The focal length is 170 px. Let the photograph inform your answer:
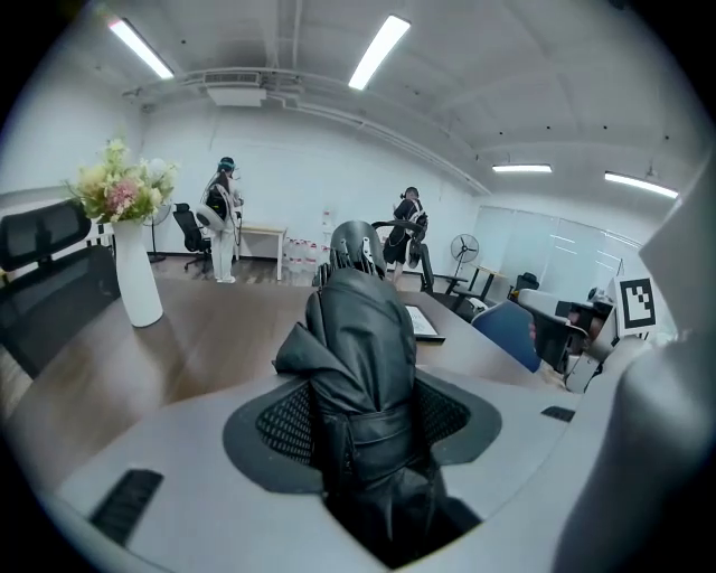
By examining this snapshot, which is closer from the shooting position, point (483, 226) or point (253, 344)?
point (253, 344)

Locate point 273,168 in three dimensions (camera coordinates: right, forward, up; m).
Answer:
(-1.464, 2.388, 2.016)

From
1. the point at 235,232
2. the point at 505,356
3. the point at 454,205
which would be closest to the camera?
the point at 505,356

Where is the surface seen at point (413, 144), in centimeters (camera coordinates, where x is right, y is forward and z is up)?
(97.8, 245.1, 253.3)

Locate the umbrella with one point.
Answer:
(364, 358)

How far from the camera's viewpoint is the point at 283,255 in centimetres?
285.3

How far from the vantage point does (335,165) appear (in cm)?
267.7

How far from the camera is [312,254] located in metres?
2.828

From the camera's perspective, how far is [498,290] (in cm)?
345.6

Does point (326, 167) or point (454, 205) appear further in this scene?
point (454, 205)

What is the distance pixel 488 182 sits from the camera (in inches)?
141.88

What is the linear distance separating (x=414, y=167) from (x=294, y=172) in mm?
2456

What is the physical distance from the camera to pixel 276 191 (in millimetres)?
2567

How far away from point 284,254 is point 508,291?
4903mm

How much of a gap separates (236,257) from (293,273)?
48.66 inches

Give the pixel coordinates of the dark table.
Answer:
(203,348)

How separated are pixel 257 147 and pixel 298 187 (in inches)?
40.68

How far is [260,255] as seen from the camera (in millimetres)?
2909

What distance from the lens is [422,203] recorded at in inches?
137.47
